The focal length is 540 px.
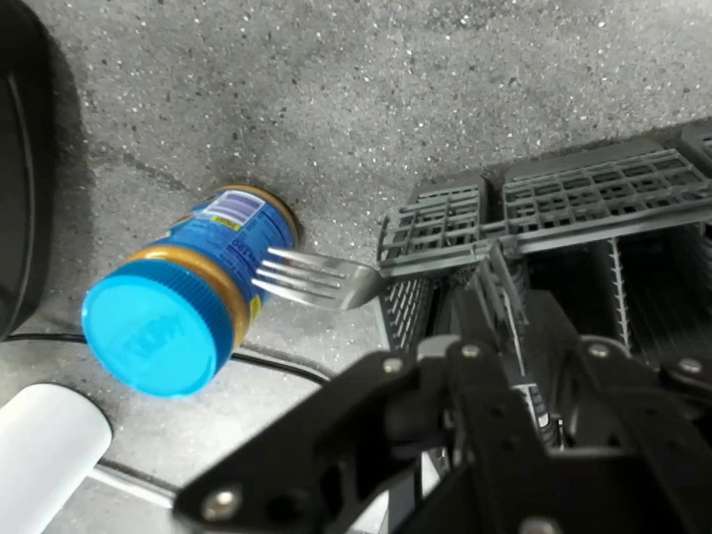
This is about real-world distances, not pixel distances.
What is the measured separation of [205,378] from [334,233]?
140 millimetres

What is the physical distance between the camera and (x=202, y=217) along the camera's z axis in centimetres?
31.8

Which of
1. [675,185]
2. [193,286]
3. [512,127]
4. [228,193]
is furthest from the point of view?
[228,193]

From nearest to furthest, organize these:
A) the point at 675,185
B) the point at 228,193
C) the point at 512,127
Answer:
the point at 675,185 → the point at 512,127 → the point at 228,193

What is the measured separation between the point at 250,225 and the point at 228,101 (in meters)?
0.085

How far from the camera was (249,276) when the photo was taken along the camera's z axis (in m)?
0.303

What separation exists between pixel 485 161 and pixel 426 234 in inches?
3.91

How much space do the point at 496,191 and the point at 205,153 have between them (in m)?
0.192

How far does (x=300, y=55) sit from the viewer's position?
1.074 ft

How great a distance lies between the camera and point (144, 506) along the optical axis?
1.807ft

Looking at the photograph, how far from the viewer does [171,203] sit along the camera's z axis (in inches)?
15.40

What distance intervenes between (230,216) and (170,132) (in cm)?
8.6

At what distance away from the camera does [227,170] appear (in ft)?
1.218

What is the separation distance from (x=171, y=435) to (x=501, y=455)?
1.548ft

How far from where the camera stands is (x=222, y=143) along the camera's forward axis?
14.29 inches

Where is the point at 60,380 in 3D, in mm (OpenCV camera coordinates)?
(-255, 98, 495)

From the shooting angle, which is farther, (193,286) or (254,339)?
(254,339)

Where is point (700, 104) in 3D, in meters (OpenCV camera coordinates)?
(0.196, -0.092, 0.295)

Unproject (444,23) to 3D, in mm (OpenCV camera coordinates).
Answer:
(50, -137, 303)

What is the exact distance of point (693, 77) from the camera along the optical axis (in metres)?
0.289

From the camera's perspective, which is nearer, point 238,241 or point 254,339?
point 238,241

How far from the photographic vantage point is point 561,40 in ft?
0.967
